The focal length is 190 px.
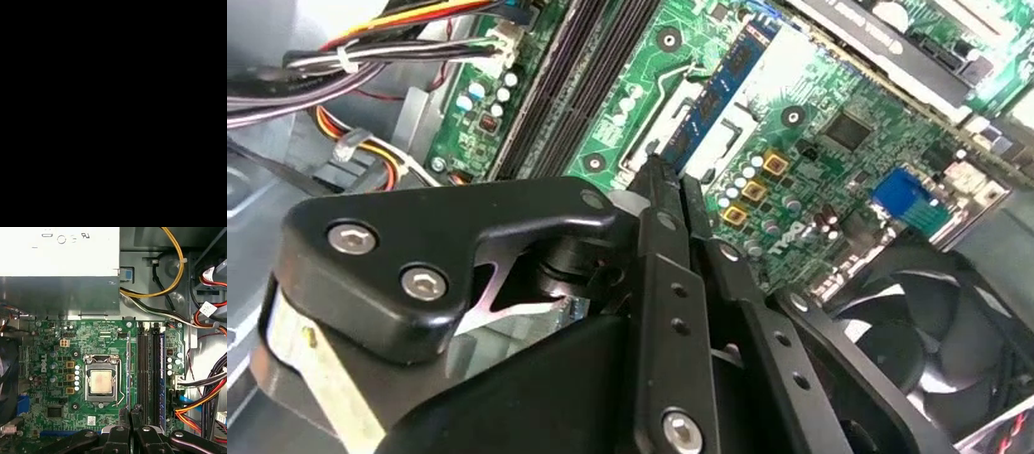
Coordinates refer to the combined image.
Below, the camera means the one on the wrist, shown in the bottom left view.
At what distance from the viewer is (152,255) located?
285 millimetres

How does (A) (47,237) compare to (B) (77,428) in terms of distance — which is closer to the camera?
(A) (47,237)

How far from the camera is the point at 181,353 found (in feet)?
0.850

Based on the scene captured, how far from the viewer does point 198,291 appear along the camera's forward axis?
0.902 ft

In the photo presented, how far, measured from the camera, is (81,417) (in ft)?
0.872

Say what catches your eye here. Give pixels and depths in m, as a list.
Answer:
- CPU socket [101, 383]: 0.262 m
- motherboard [52, 369]: 0.271 m

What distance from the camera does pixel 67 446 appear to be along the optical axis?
92 mm

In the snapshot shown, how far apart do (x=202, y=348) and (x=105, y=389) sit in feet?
0.514

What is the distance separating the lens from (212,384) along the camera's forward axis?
0.706 feet

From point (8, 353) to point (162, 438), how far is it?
0.187 m

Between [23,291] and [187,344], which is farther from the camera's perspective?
[187,344]

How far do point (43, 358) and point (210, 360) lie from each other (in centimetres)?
24.7

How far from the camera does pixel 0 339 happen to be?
19.6cm

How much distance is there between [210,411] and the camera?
0.209 metres

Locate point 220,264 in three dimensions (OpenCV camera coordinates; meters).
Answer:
(0.119, -0.085, 0.205)

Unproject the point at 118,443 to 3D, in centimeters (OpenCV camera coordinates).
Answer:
(0.3, 4.9, 8.8)

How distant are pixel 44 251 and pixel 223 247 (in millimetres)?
183

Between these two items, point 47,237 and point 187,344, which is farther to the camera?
point 187,344
